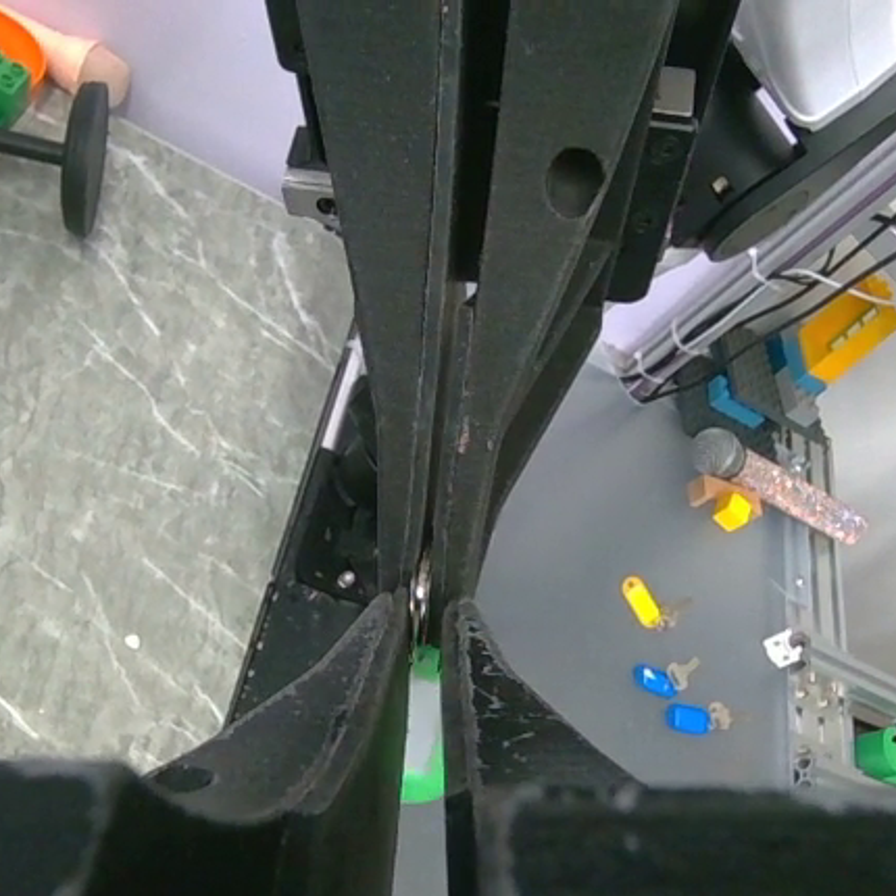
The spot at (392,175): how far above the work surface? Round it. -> 50 centimeters.
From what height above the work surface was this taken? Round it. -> 59 centimeters.
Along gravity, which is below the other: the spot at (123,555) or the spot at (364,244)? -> The spot at (123,555).
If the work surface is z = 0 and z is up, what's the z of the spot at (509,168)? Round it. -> 51 centimeters.
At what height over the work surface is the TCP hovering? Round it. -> 46 centimeters.
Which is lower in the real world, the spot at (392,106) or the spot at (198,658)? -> The spot at (198,658).
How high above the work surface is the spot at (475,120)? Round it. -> 51 centimeters.
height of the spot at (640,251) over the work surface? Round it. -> 49 centimeters.
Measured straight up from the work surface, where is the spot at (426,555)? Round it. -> 46 centimeters.
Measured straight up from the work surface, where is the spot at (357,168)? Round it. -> 50 centimeters.
